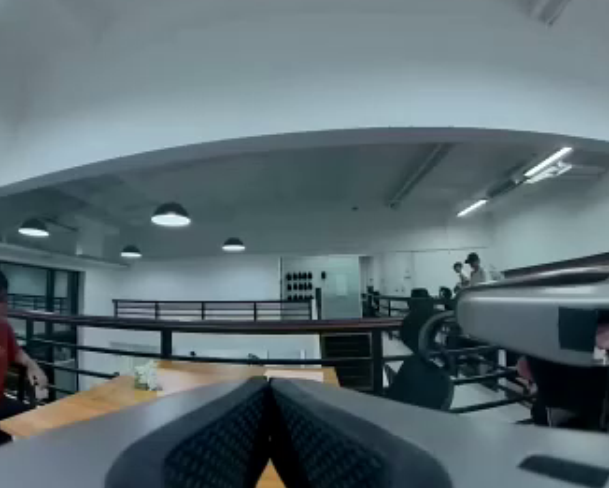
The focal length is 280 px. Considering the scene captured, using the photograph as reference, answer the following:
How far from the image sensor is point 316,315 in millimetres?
6342

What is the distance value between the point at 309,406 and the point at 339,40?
231.6cm

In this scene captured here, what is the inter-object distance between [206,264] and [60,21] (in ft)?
17.598

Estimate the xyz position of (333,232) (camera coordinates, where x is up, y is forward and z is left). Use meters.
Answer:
(0.240, 6.082, -0.624)

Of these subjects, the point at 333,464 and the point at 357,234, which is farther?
the point at 357,234

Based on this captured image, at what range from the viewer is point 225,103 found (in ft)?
5.744

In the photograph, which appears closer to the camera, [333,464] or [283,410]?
[333,464]

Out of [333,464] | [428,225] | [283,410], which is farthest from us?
[428,225]

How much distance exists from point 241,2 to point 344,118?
144.2cm

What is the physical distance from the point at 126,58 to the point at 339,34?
1.767 meters

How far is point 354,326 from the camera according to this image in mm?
1533

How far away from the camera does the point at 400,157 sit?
4.352m

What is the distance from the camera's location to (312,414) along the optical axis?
85mm

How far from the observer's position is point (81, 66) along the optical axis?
1.866 meters

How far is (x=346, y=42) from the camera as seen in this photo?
1.799 m

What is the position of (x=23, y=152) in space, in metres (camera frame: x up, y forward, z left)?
(0.847, 1.768, 2.523)

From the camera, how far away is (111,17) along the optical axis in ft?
6.027

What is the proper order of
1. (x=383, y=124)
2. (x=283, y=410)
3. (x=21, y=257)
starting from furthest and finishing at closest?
1. (x=21, y=257)
2. (x=383, y=124)
3. (x=283, y=410)

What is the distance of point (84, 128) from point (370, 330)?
8.387 ft

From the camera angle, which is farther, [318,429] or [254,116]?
[254,116]

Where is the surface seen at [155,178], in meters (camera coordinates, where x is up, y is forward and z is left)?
(1.038, 3.997, 2.312)

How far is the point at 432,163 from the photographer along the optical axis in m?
4.430

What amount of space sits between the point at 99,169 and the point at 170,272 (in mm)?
4886
